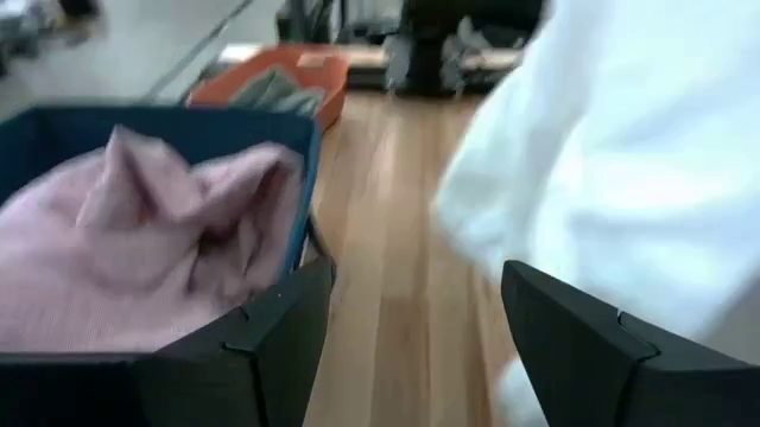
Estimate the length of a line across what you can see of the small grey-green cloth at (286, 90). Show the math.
Actual size ≈ 10.8 cm
Edges: (246, 84), (323, 96)
Size in pixels = √((323 - 246)² + (96 - 84)²) = 78 px
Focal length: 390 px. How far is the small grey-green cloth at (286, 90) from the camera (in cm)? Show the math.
Depth = focal length × actual size / size in pixels = 390 × 10.8 / 78 = 54.0 cm
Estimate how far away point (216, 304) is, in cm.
27.7
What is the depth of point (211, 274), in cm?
29.9
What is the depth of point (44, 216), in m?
0.264
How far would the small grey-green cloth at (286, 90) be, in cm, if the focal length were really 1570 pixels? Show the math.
Depth = focal length × actual size / size in pixels = 1570 × 10.8 / 78 = 217.4 cm
